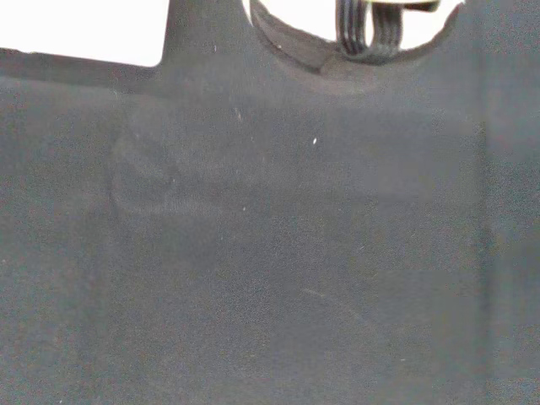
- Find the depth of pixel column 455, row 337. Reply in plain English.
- The depth at pixel column 455, row 337 is 31.4 centimetres.
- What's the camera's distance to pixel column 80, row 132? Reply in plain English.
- The camera is separated from pixel column 80, row 132 by 30.2 centimetres.
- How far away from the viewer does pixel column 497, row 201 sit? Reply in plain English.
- Pixel column 497, row 201 lies at roughly 33.4 centimetres from the camera.
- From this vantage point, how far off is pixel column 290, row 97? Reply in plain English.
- The image puts pixel column 290, row 97 at a depth of 32.5 centimetres.
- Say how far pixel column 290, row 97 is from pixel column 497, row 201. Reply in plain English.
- Pixel column 497, row 201 lies at a distance from pixel column 290, row 97 of about 14.9 centimetres.
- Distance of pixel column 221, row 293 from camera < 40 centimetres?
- Yes
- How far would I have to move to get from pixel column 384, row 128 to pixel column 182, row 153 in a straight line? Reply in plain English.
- The distance of pixel column 384, row 128 from pixel column 182, row 153 is about 12.9 centimetres.
